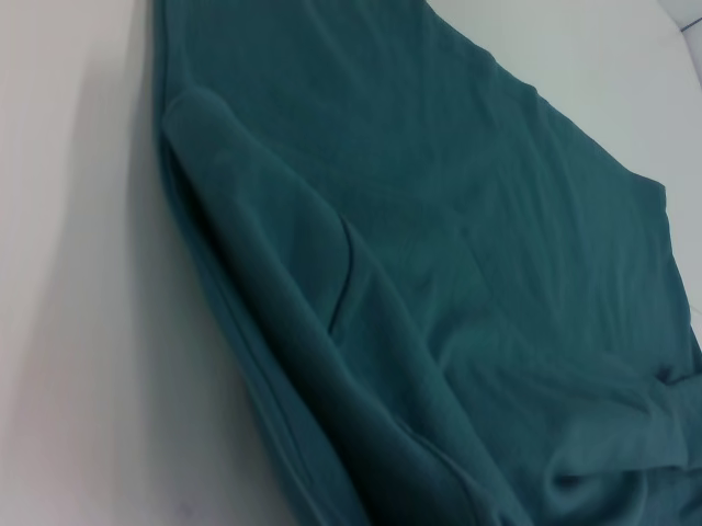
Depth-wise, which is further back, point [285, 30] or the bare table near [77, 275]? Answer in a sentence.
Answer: My answer is point [285, 30].
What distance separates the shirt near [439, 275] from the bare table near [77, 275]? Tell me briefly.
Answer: Around 19.3 cm.
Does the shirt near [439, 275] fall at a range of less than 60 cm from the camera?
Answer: yes
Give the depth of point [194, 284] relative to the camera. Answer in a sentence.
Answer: I'd estimate 24.6 cm.
